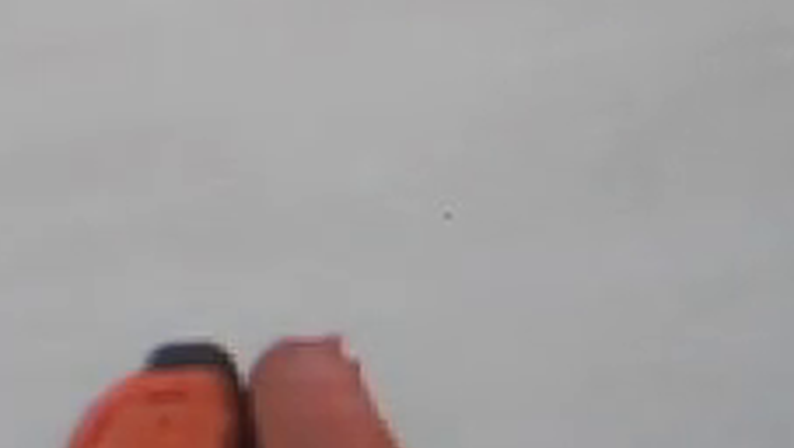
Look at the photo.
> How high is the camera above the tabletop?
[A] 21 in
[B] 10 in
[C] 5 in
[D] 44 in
B
